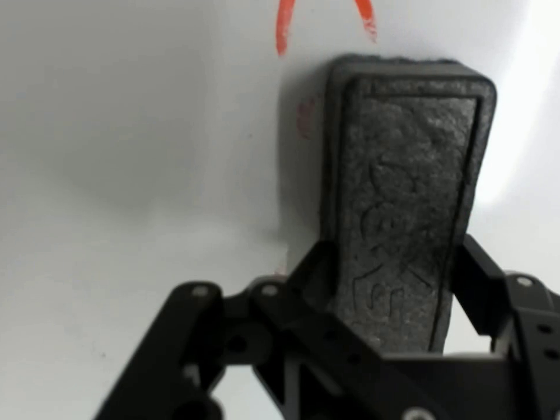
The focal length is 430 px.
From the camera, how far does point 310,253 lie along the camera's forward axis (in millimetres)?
146

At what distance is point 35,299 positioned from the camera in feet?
0.636

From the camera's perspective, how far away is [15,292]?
19.2 centimetres

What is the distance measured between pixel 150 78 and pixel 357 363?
121mm

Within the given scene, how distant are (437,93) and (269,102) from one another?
0.060 metres

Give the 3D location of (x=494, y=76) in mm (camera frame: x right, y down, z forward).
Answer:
(79, -49, 153)

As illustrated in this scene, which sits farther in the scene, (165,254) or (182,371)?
(165,254)

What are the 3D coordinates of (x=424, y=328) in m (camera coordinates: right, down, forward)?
(0.055, 0.045, 0.159)

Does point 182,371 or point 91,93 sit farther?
point 91,93

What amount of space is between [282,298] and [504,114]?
113 mm

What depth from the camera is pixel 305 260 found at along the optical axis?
0.463ft

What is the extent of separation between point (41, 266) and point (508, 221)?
0.651ft

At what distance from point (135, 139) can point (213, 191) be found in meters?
0.034

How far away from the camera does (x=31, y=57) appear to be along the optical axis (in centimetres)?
15.1

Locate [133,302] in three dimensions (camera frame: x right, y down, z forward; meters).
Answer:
(-0.065, 0.041, 0.196)

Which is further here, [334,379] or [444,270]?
[444,270]

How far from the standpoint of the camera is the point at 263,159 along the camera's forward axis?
0.548 ft

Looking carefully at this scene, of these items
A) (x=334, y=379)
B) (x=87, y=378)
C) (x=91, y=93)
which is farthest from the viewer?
(x=87, y=378)

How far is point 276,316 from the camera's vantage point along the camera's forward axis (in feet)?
0.351

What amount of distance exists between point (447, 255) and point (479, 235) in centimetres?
4.2

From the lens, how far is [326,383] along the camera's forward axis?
8.5cm

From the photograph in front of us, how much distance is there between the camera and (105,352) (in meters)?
0.208

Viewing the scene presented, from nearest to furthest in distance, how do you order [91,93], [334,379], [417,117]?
[334,379], [417,117], [91,93]
